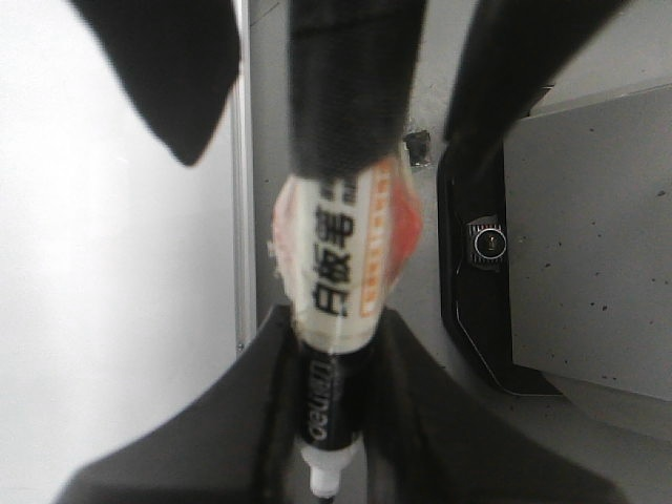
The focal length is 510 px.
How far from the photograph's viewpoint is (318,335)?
0.095 m

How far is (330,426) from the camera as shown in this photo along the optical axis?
107 mm

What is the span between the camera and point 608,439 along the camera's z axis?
983 millimetres

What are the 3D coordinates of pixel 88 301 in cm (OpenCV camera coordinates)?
(-13.3, 3.9, 27.7)

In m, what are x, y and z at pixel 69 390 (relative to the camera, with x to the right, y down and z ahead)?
(-0.138, 0.083, 0.268)

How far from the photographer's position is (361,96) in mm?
71

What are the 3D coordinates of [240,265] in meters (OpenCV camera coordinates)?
(-0.067, 0.026, 0.360)

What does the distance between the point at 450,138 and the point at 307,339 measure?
55 millimetres

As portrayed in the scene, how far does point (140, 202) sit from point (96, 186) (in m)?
0.027

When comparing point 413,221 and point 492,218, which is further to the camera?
point 492,218

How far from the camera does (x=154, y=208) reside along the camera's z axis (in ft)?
1.017

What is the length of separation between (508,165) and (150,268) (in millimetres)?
644

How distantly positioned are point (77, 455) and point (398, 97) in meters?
0.279

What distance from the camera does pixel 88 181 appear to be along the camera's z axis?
279 mm

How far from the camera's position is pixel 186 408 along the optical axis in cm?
7.7

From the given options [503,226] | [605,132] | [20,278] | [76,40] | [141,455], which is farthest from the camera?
[503,226]

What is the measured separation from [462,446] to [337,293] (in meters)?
0.032

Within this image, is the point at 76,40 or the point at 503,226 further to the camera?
the point at 503,226

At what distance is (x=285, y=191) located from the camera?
0.092m

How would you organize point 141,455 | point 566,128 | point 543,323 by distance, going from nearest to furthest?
point 141,455 < point 566,128 < point 543,323

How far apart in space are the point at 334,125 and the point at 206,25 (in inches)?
0.86

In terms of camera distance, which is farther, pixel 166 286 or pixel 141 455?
pixel 166 286

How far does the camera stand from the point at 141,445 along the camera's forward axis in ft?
0.211
